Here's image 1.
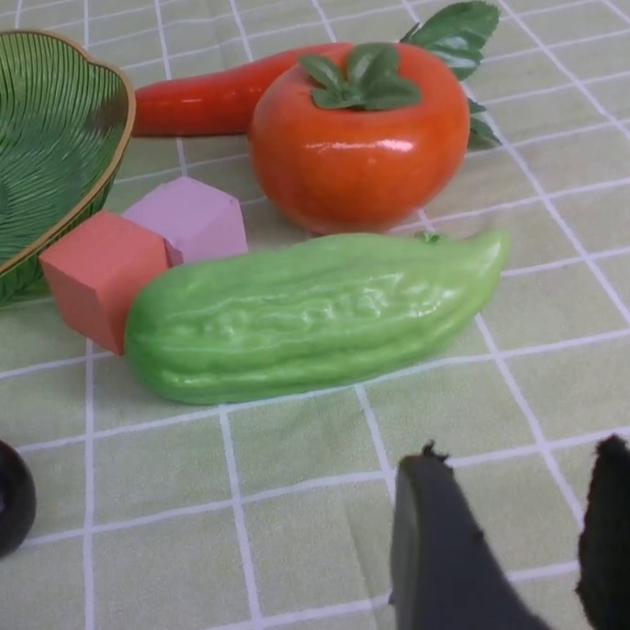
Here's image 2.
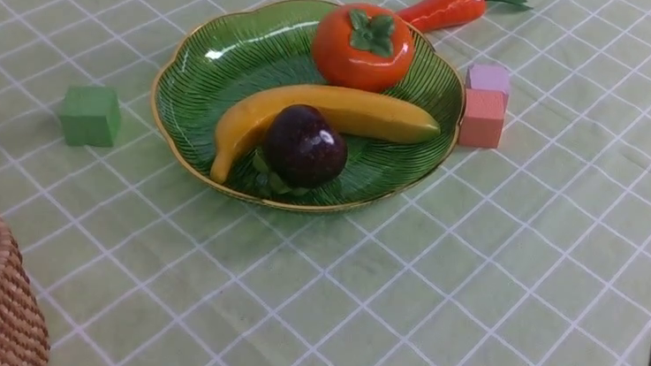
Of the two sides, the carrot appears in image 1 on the left.
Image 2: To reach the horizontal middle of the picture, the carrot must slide left.
